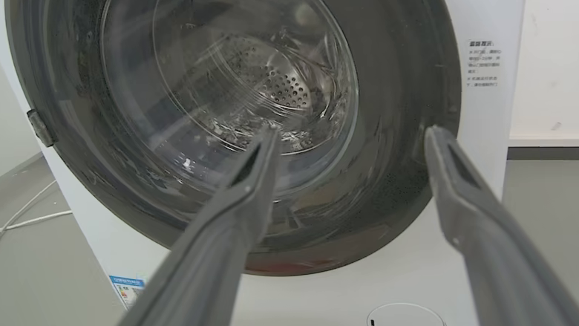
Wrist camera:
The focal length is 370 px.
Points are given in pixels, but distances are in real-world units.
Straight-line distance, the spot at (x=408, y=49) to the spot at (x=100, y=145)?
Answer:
401 millimeters
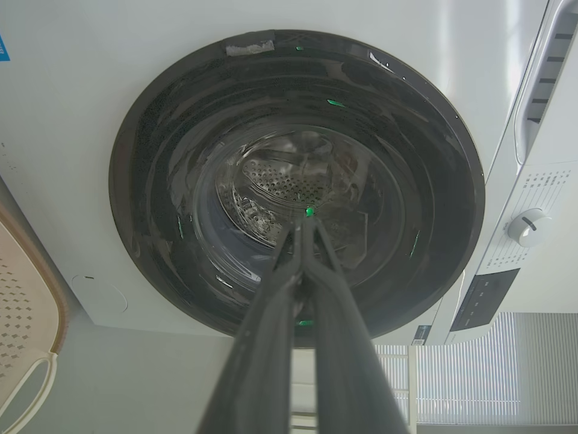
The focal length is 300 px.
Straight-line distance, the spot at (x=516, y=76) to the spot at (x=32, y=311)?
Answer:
691 millimeters
